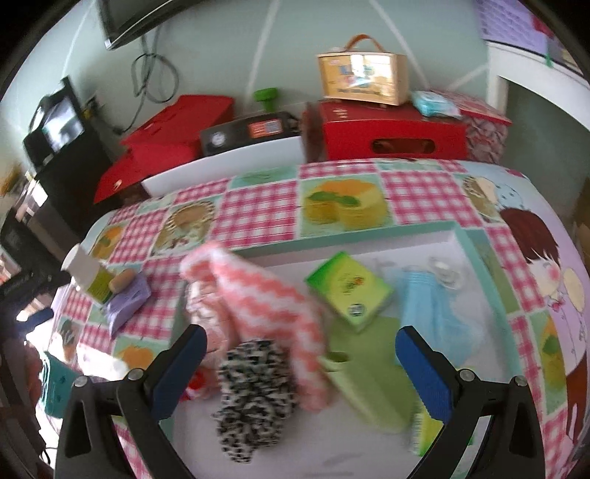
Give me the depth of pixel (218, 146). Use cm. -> 39.4 cm.
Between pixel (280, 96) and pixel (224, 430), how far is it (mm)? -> 748 mm.
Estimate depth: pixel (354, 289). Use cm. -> 18.0 cm.
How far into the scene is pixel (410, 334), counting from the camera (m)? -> 0.092 m.
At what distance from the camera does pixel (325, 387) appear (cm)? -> 14.2 cm.
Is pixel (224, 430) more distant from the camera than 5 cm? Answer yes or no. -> Yes.
